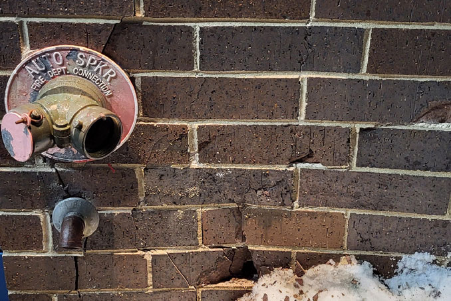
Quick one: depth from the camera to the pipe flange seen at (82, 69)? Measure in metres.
Approximately 0.972 metres.
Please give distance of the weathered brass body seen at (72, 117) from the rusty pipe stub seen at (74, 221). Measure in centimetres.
Somewhere around 22.0 centimetres.
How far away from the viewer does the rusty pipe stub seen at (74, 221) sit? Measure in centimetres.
101.3 centimetres, roughly.
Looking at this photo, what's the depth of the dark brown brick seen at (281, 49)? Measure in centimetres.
98.2 centimetres.
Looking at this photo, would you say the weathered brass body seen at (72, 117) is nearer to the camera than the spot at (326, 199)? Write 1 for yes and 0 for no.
1
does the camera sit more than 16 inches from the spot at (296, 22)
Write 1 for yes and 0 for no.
1
